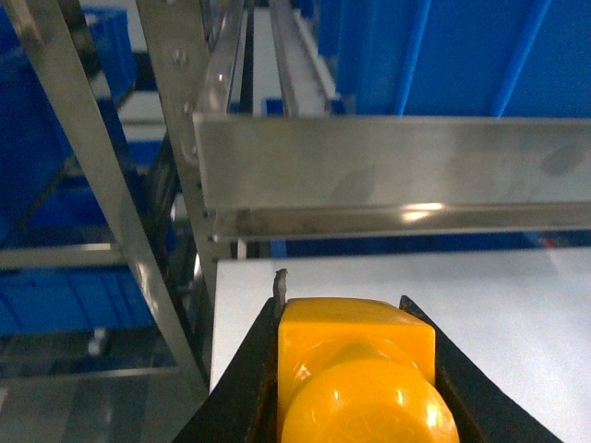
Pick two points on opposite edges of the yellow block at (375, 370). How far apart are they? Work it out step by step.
True size ≈ 3.0 cm
Edges: (278, 370), (434, 370)
Size in the image = 434 - 278 = 156 px
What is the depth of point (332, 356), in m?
0.071
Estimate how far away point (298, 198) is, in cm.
26.4
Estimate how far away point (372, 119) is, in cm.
23.3
